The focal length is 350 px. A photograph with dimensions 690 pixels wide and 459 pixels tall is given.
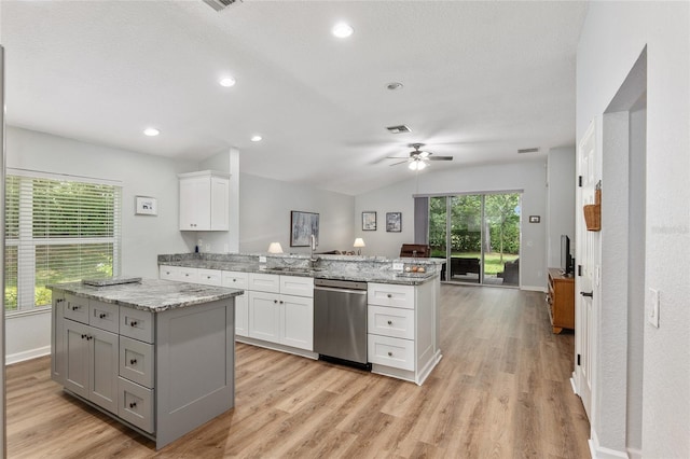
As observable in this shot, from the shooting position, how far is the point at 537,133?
543 centimetres

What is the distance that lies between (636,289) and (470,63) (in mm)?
2208

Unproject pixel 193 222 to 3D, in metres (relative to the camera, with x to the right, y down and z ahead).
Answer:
(-2.14, -0.10, 4.97)

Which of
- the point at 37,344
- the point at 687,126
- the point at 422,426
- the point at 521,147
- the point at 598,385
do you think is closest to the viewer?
the point at 687,126

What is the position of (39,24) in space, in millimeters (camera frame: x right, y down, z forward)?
(-2064, -1387, 2371)

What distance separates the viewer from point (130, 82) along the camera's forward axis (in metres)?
3.11

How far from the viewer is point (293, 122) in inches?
175

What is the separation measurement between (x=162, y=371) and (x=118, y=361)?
1.41ft

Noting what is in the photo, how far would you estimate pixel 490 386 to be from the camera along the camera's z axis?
305 cm

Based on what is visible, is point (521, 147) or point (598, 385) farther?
point (521, 147)

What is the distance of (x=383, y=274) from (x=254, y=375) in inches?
61.2

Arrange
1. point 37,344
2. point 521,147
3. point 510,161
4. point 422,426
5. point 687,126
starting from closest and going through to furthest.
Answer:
point 687,126
point 422,426
point 37,344
point 521,147
point 510,161

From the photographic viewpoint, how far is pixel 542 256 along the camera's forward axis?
7.62m

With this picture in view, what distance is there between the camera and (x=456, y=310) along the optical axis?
5816 millimetres

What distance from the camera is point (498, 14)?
2.44 meters

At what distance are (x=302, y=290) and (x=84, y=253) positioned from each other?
2.76 meters

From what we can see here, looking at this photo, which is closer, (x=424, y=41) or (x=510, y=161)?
(x=424, y=41)

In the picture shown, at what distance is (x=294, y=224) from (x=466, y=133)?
3.97m

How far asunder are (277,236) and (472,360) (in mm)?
4647

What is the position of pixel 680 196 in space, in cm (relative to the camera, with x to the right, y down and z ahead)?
(94, -9, 98)

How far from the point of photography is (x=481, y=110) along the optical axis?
4340 millimetres

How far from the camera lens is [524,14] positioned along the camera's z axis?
8.02ft

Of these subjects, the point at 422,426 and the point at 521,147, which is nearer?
the point at 422,426
